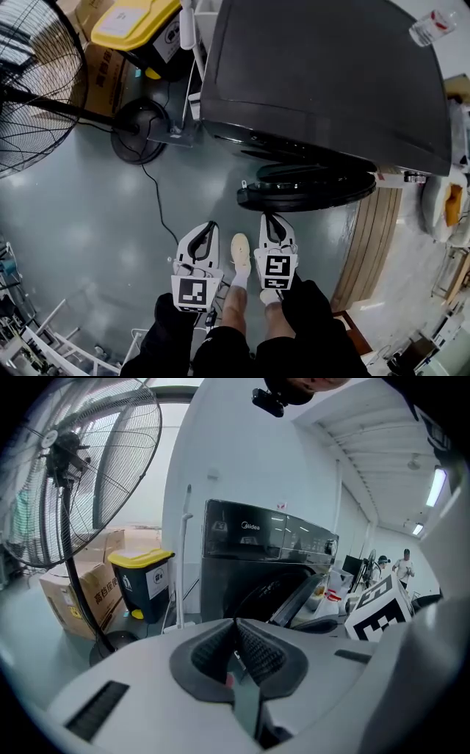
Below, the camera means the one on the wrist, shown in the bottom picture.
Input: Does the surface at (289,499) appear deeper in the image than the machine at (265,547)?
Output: Yes.
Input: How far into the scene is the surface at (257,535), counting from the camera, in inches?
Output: 10.8in.
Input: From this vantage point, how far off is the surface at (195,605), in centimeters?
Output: 104.0cm.
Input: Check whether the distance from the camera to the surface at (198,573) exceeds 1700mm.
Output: No.
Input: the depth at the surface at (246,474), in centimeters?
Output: 91.1cm.
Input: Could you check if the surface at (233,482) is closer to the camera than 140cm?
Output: Yes.
